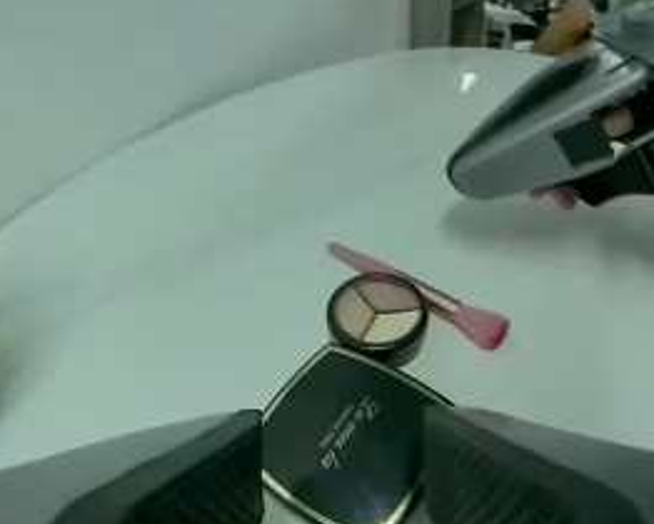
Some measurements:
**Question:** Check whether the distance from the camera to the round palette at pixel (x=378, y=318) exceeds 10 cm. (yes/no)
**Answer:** yes

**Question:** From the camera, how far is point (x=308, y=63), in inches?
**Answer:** Approximately 26.7 in.

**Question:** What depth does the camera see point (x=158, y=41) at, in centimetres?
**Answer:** The camera is 39.3 cm from point (x=158, y=41).

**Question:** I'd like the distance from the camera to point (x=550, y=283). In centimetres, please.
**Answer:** Close to 19.8 cm.

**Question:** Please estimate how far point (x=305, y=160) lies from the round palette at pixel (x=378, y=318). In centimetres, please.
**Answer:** I get 20.0 cm.

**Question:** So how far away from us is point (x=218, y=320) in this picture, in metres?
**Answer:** Approximately 0.204 m.

